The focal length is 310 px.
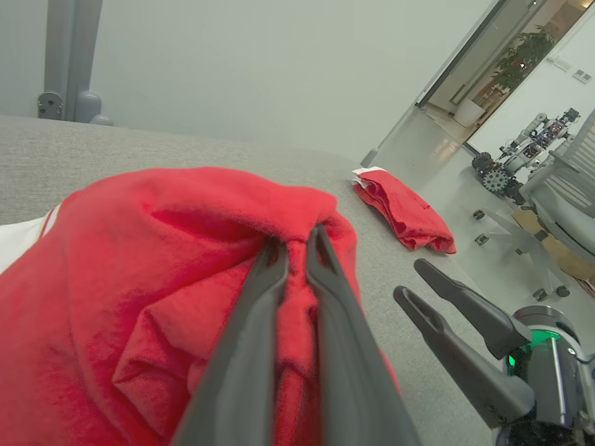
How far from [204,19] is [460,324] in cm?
61.0

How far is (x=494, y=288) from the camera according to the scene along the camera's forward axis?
54.56 inches

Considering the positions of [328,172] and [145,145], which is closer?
[145,145]

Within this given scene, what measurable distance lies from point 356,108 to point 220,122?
43.1 cm

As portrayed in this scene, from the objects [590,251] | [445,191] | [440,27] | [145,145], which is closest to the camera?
[145,145]

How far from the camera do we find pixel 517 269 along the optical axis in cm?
168.0

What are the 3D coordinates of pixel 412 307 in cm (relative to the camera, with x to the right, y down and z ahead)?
(6.0, 4.4, 16.1)

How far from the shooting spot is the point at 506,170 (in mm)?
2650

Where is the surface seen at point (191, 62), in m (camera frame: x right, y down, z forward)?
(-0.199, -0.303, 0.553)

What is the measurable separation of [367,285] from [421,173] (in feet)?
6.542

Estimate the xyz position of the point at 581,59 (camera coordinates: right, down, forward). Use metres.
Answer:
(2.803, -1.609, 2.886)

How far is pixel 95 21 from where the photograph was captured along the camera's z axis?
0.422m

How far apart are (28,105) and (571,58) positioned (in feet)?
14.114

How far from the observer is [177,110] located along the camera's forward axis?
2.029 feet

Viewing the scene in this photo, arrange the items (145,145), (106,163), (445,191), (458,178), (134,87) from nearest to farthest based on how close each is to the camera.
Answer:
(106,163) → (145,145) → (134,87) → (445,191) → (458,178)

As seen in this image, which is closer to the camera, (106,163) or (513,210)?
(106,163)

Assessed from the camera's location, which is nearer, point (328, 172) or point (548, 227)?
point (328, 172)

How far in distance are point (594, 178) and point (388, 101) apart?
1371mm

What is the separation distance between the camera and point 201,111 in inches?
25.57

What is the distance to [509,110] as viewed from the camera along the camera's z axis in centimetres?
337.3

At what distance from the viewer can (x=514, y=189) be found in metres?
2.635

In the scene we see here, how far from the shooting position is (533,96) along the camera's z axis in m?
3.197

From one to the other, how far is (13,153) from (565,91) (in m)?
4.211
